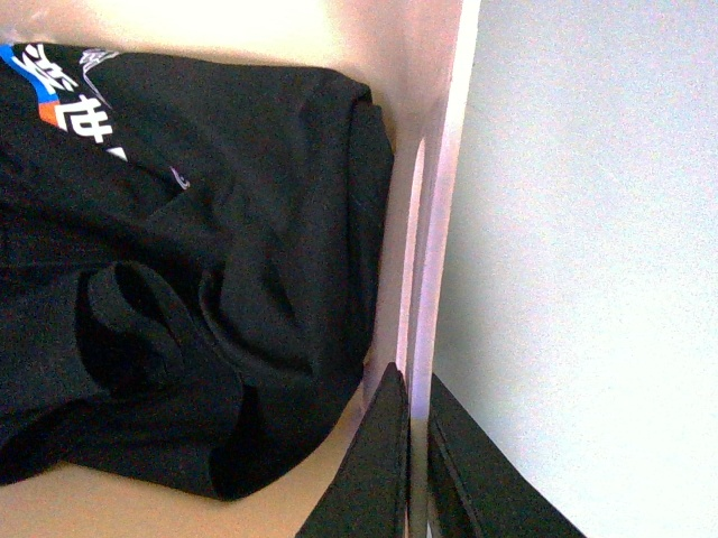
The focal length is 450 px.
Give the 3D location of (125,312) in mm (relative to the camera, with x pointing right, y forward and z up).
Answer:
(-123, 234, -20)

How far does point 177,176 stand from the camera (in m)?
0.250

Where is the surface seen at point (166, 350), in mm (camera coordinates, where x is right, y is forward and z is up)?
(-105, 243, -41)

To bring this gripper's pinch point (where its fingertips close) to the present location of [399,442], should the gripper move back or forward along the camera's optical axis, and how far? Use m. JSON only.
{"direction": "back", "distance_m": 0.026}

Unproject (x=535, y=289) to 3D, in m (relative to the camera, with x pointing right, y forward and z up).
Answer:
(0.118, 0.297, -0.010)

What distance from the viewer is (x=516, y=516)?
61 mm

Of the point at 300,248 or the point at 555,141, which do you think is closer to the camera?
the point at 300,248

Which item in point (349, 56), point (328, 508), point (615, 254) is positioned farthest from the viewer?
point (615, 254)

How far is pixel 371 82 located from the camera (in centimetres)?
20.8

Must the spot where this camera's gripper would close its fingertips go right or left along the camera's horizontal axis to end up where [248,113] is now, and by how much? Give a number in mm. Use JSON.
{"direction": "left", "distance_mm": 64}

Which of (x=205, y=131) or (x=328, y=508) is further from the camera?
(x=205, y=131)

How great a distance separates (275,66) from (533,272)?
204mm

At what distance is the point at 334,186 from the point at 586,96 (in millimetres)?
209

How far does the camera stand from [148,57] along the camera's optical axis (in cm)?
24.2

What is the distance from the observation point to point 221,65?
0.765ft

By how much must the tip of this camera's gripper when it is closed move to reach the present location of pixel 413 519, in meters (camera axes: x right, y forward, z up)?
(0.002, -0.015, -0.025)

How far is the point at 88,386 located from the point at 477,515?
0.732 feet

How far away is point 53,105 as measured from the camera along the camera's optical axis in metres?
0.259

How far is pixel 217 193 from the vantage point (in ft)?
0.797

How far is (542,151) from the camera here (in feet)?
0.991

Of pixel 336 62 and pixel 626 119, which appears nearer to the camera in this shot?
pixel 336 62

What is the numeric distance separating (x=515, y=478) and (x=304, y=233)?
0.534 feet

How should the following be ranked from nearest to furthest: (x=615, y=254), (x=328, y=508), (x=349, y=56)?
1. (x=328, y=508)
2. (x=349, y=56)
3. (x=615, y=254)

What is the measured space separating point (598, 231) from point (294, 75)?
219 millimetres

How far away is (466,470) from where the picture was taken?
0.225ft

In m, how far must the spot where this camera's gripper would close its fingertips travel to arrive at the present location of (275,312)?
0.132

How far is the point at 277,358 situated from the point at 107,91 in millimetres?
178
